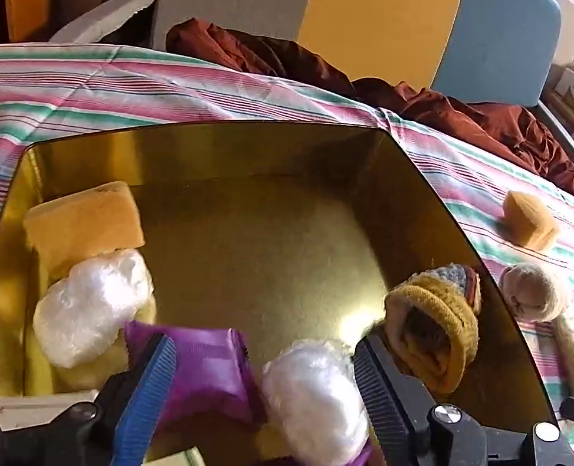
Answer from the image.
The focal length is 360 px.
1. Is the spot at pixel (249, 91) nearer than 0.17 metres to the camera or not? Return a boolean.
false
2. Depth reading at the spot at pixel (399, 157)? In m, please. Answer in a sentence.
I'd say 0.272 metres.
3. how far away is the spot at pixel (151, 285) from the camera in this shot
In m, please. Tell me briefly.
Close to 0.187 metres.
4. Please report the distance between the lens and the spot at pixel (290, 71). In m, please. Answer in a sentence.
It's about 0.491 metres away.
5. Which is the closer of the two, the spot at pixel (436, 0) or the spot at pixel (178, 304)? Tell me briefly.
Closer: the spot at pixel (178, 304)
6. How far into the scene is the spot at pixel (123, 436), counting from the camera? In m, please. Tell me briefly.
About 0.064 metres from the camera.
